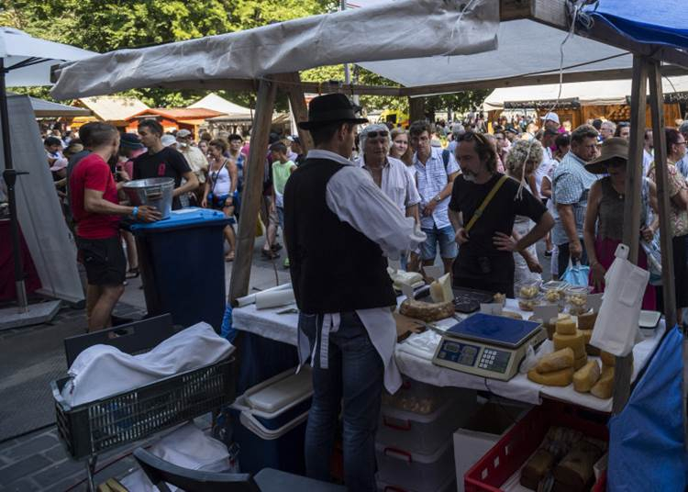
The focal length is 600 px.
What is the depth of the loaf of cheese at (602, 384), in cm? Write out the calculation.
Endpoints: (608, 368), (608, 399)
Real span ≈ 12.3 cm
Span in pixels = 399 - 368 = 31 px
Depth = focal length * real span / span in pixels = 600 * 12.3 / 31 = 238.1 cm
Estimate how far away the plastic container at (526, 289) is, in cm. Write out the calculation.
Endpoints: (514, 290), (539, 289)
Real span ≈ 14.0 cm
Span in pixels = sqrt((539 - 514)^2 + (290 - 289)^2) = 25 px
Depth = focal length * real span / span in pixels = 600 * 14.0 / 25 = 336.0 cm
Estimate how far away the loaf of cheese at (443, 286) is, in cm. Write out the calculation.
Endpoints: (447, 273), (447, 302)
Real span ≈ 15.9 cm
Span in pixels = 302 - 273 = 29 px
Depth = focal length * real span / span in pixels = 600 * 15.9 / 29 = 329.0 cm
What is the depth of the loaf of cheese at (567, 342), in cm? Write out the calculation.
Endpoints: (553, 344), (585, 344)
Real span ≈ 13.8 cm
Span in pixels = 585 - 553 = 32 px
Depth = focal length * real span / span in pixels = 600 * 13.8 / 32 = 258.8 cm
